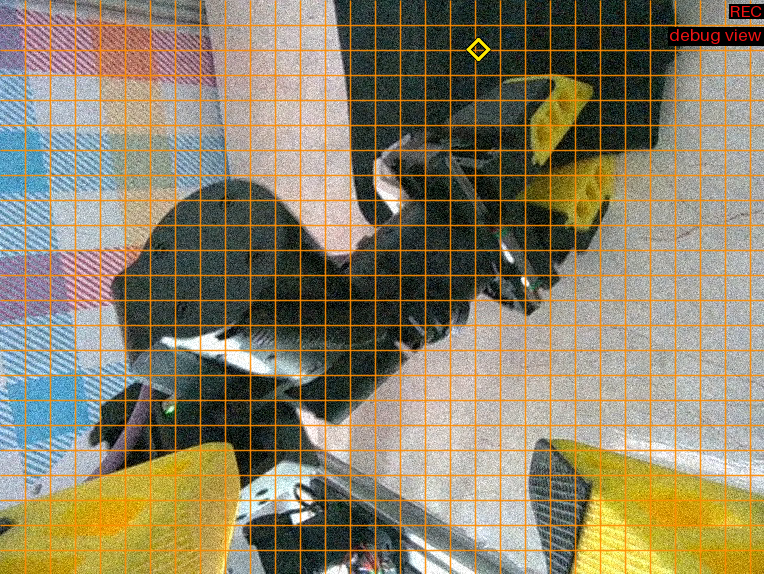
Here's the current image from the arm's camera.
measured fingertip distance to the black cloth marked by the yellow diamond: 27.4cm
